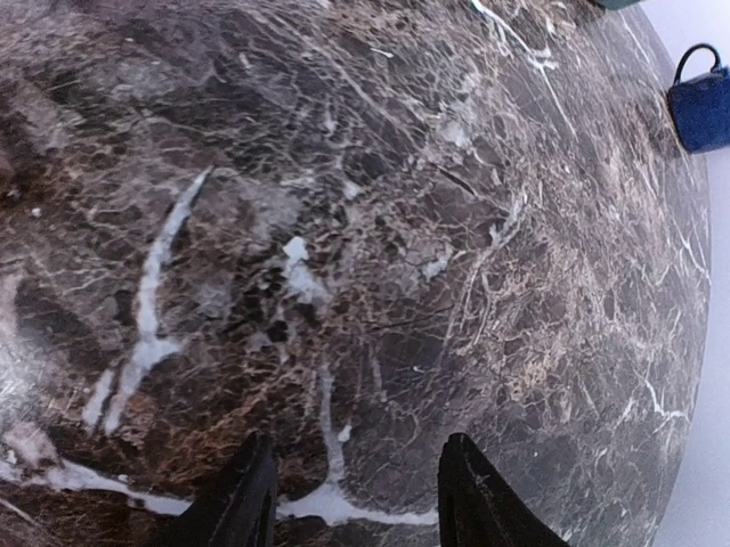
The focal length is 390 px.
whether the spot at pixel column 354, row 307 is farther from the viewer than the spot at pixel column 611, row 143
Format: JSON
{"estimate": false}
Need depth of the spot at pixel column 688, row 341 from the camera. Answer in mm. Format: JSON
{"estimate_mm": 274}
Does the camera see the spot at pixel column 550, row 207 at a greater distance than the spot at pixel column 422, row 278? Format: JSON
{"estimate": true}
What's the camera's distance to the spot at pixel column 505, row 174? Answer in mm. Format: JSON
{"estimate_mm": 147}
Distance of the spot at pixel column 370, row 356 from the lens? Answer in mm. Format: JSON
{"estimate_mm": 112}
